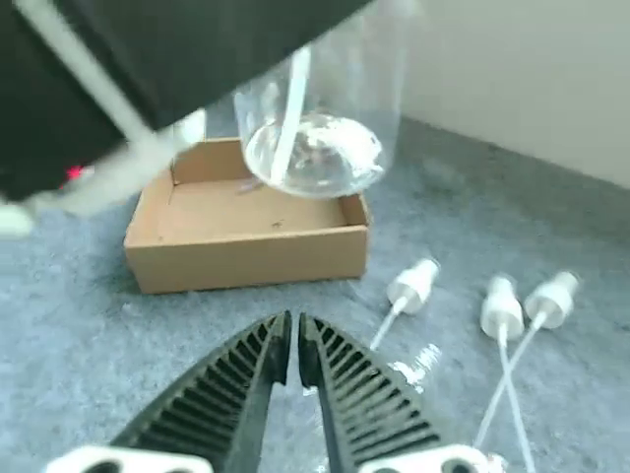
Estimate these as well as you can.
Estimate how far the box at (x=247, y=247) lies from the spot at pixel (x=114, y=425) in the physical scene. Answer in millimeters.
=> 118 mm
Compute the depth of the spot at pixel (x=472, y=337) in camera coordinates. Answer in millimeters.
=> 268 mm
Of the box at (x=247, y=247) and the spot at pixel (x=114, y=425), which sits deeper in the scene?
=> the box at (x=247, y=247)
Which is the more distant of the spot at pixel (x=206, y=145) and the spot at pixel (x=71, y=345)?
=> the spot at pixel (x=206, y=145)
